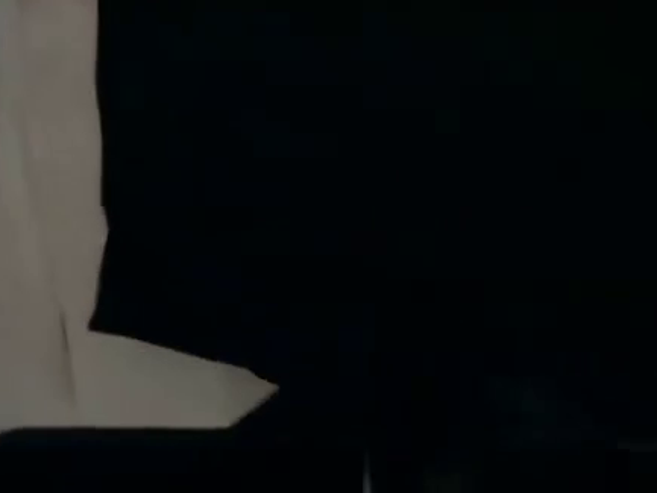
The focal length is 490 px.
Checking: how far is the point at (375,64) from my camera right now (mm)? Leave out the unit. 147
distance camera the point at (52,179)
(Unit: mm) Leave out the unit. 162
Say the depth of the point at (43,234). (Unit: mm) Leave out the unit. 161
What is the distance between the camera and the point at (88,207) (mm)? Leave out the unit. 159
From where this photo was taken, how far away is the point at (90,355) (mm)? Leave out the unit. 155
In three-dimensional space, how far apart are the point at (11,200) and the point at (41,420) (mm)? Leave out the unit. 72
